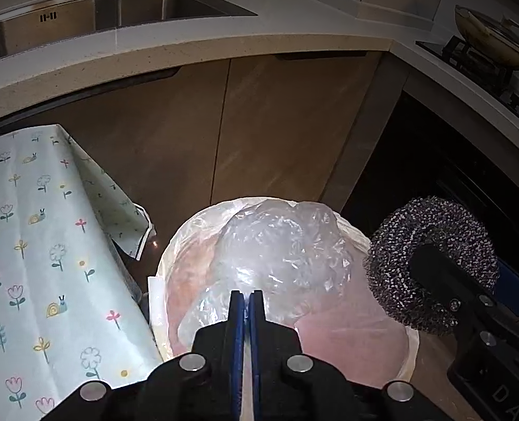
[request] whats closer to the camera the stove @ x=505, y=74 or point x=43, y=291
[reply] Comparing the stove @ x=505, y=74 and point x=43, y=291, the smaller distance from the camera belongs to point x=43, y=291.
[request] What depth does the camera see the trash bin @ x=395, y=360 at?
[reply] The distance between the lens and the trash bin @ x=395, y=360 is 27.1 cm.
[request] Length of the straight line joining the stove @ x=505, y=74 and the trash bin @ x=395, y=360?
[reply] Taking depth into account, the stove @ x=505, y=74 and the trash bin @ x=395, y=360 are 104.5 cm apart.
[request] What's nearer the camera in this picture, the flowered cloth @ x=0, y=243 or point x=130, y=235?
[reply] When the flowered cloth @ x=0, y=243 and point x=130, y=235 are compared by distance to the camera, the closer is the flowered cloth @ x=0, y=243.
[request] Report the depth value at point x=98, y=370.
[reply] Looking through the camera, point x=98, y=370 is about 18.4 cm away.
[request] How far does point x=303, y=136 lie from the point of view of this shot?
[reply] The distance from the camera to point x=303, y=136 is 83.9 cm.
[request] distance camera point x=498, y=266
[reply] In this image, the depth of point x=498, y=266 is roughly 14.0 cm.
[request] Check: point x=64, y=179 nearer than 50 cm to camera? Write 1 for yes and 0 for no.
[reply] 1
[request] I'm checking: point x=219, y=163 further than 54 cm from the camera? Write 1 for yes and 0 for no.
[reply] 1
